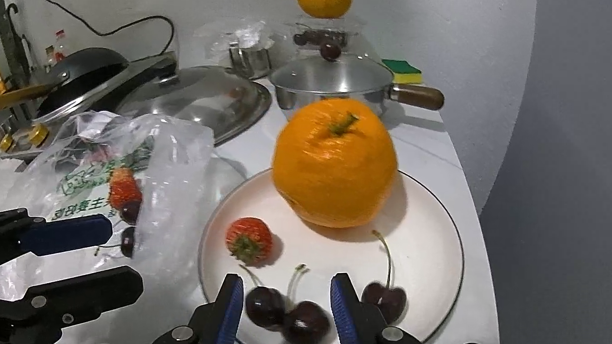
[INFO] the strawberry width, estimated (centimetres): 3.2
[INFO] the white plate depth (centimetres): 19.5
